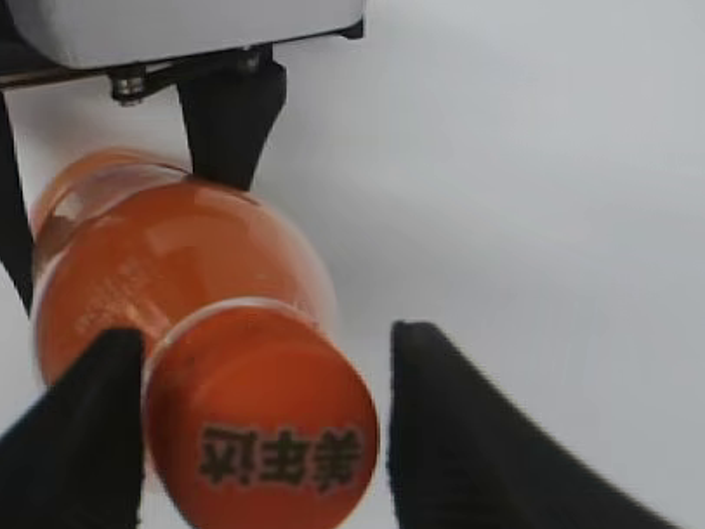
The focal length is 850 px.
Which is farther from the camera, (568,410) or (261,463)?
(568,410)

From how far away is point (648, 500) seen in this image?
1.392ft

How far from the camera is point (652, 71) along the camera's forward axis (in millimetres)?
404

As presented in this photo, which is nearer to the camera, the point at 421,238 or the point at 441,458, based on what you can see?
the point at 441,458

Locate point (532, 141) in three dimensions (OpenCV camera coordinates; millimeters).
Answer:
(80, -55, 387)

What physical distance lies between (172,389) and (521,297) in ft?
0.99

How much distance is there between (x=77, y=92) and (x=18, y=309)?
0.09m

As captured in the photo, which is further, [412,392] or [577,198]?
[577,198]

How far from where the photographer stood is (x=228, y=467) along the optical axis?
4.17 inches

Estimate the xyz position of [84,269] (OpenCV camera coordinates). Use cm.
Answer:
(-4.8, 0.1, 14.9)

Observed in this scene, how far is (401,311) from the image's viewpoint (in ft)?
1.23

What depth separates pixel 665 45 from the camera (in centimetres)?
40.5

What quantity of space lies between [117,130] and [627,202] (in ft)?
0.77

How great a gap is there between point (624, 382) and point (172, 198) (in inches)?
12.13

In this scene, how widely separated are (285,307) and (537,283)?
288mm

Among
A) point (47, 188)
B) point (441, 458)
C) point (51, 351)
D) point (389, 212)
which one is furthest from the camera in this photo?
point (389, 212)

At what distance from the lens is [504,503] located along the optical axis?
79 mm

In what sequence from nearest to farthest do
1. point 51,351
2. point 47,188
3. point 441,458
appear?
point 441,458 < point 51,351 < point 47,188

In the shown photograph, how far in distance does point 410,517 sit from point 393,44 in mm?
278

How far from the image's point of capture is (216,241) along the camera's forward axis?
14.9 centimetres

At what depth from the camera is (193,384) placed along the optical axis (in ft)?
0.35

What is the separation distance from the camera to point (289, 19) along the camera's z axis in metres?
0.16

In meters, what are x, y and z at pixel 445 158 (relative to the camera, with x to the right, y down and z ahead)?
(0.040, -0.046, 0.374)
